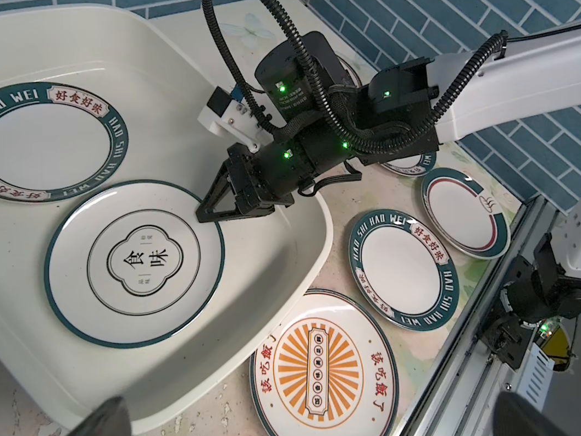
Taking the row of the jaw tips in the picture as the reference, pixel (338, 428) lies below it.
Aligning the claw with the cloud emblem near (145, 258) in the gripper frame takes 0.18 metres left and 0.16 metres down.
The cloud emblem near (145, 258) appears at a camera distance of 0.42 metres.
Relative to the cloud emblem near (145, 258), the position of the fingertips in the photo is lower.
